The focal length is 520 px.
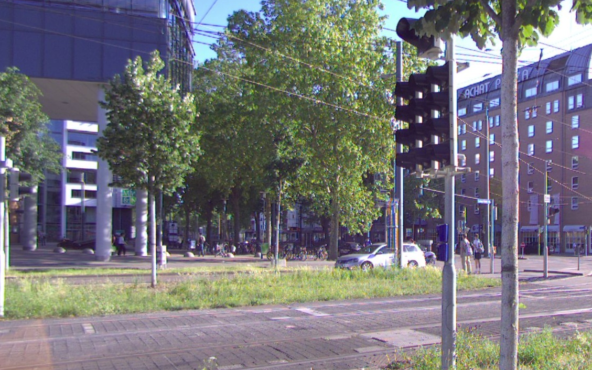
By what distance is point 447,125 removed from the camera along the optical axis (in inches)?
207

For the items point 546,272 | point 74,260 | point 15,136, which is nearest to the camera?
point 546,272

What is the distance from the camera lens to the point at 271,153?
28.0m

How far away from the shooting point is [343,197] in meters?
36.3

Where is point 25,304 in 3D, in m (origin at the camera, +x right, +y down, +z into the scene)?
(-5.50, 2.40, 11.62)

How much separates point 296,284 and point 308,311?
4.76 metres

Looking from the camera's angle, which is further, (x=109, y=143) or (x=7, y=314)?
(x=109, y=143)

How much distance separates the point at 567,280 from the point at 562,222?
56.9m

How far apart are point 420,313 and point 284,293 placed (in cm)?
474

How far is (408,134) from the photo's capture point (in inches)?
226

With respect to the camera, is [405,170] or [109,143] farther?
[109,143]

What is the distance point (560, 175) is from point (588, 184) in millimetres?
4653

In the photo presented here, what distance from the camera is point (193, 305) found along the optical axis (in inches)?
483

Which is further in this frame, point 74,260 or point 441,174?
point 74,260

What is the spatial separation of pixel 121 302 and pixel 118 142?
4936 millimetres

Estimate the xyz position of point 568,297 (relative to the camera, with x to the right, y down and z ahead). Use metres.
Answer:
(7.23, 2.86, 12.66)

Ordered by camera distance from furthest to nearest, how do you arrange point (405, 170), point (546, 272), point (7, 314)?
point (546, 272) > point (7, 314) > point (405, 170)

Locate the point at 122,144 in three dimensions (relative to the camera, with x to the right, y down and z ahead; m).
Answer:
(-4.71, -1.03, 15.48)

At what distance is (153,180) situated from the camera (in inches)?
595

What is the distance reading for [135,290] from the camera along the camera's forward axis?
45.0ft

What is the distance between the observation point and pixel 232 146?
135 ft

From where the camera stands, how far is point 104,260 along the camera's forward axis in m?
29.7

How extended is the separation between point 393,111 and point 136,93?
34.5 feet
